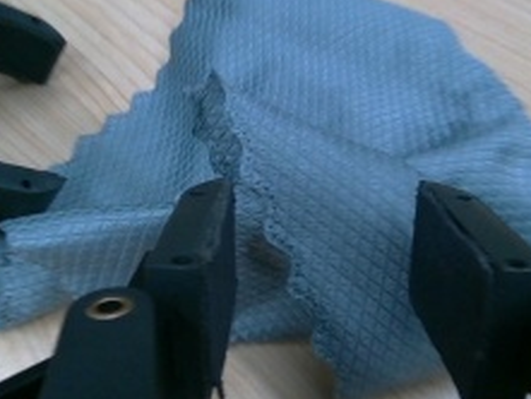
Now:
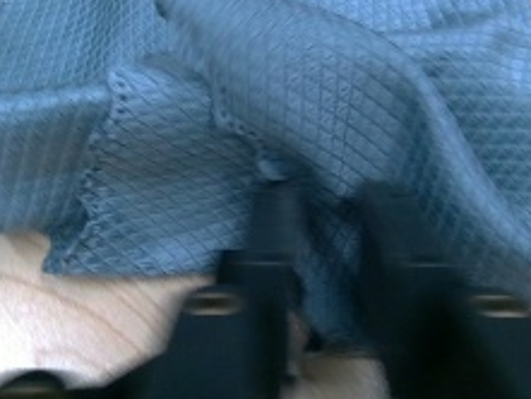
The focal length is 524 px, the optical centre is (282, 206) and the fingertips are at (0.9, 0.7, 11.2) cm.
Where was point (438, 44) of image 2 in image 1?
[455, 161]
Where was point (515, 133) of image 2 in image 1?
[526, 226]
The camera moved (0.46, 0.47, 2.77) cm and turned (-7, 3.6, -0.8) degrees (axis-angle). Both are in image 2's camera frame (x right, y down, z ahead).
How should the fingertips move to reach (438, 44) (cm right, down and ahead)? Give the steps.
In image 1: (455, 161)
Lens distortion: small
Without the rotation = (455, 161) rotated by (7, -3.6, 0.8) degrees = (423, 99)
Disparity in y = 99 - 44 = 55 px
Pixels from centre = 99 - 206 = -107 px
Depth = (focal length · move down - pixels from centre · move ahead) / disparity = (524 · 0.47 - (-107) · 2.77) / 55 = (246.28 - (-296.39)) / 55 = 542.67 / 55 = 9.9 cm
Right of the camera = (x - centre x) · depth / focal length = (438 - 282) · 9.9 / 524 = 2.9 cm
Down from the camera = (y - centre y) · depth / focal length = (44 - 206) · 9.9 / 524 = -3.1 cm
From the fingertips = (right, down, depth) - fingertips = (2.9, -3.1, 9.9) - (0.9, 0.7, 11.2) = (2.0, -3.8, -1.3) cm
Is that point where the fingertips would close? no
